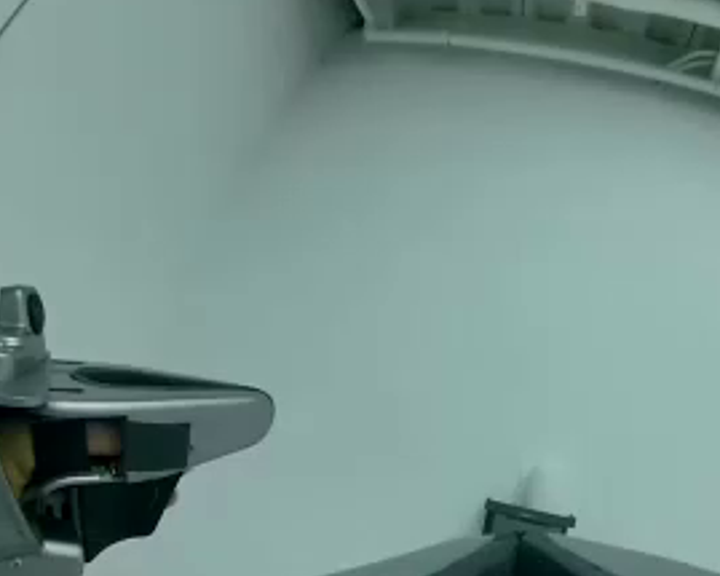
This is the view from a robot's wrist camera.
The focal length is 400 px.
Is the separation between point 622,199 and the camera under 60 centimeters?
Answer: No.
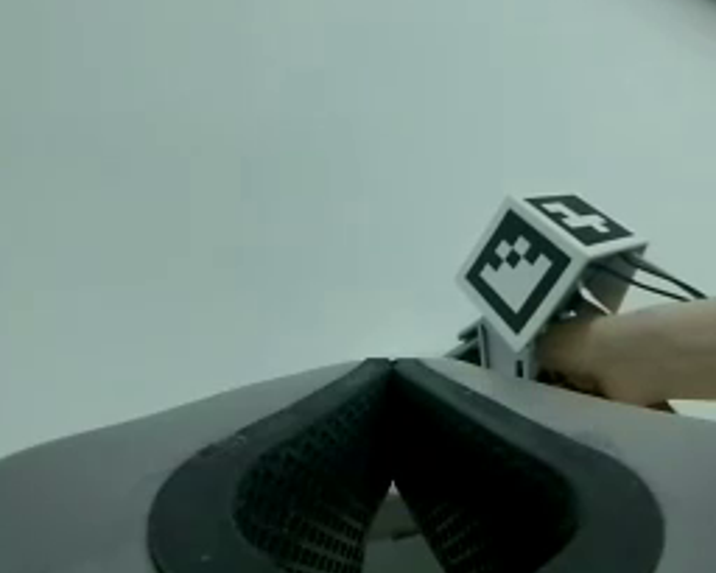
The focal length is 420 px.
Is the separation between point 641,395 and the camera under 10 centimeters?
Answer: No.
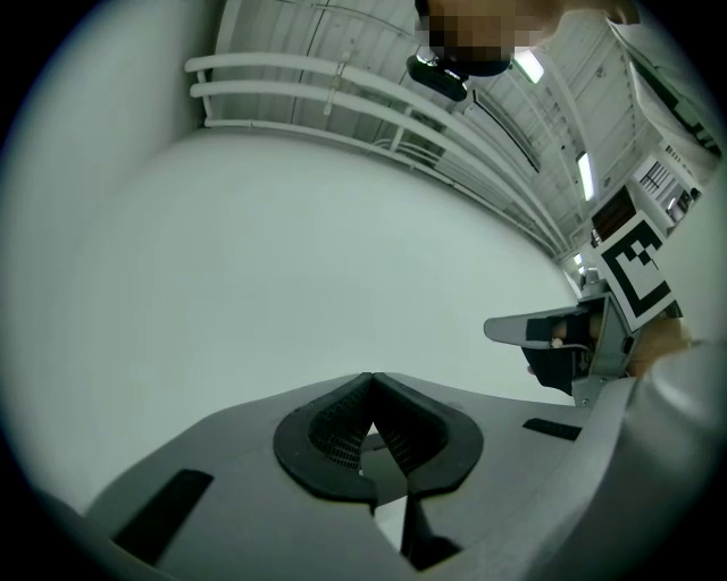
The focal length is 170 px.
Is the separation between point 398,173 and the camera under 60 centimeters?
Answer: No.
